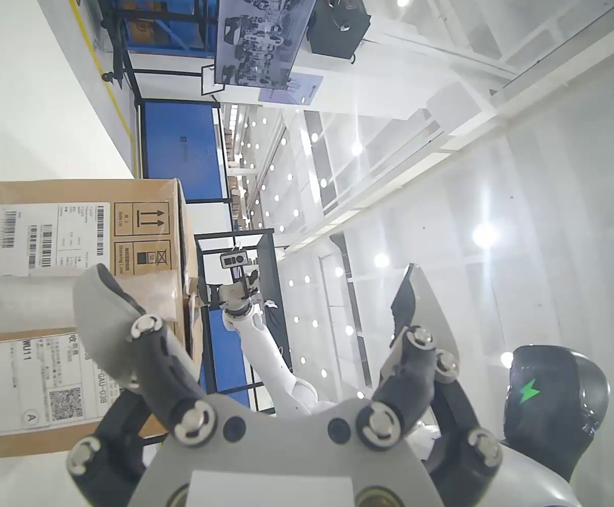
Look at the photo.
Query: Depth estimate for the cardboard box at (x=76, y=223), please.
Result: 0.2 m
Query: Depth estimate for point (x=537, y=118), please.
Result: 3.8 m
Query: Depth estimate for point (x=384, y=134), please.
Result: 4.9 m
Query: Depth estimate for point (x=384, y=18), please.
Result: 3.5 m
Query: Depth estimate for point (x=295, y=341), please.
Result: 7.1 m
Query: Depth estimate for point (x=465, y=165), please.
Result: 4.6 m
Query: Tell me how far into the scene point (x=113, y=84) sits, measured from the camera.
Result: 2.2 m
